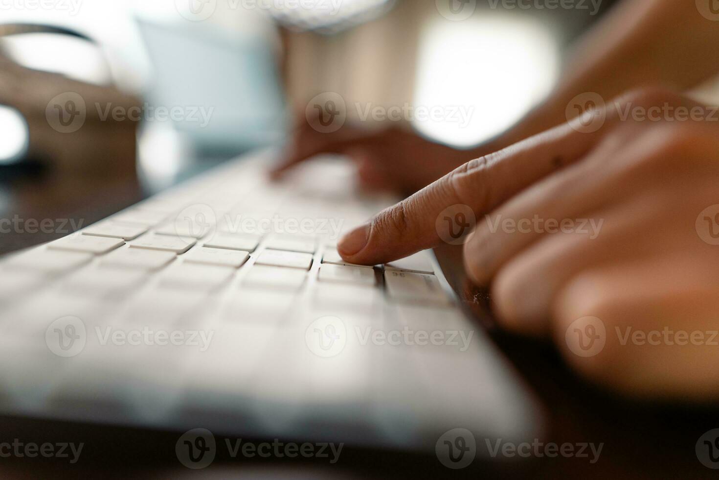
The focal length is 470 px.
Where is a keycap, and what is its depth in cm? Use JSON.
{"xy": [49, 260], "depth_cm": 8.7}
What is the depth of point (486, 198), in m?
0.12
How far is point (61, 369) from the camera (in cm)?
6.2
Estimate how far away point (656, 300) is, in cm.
7.6
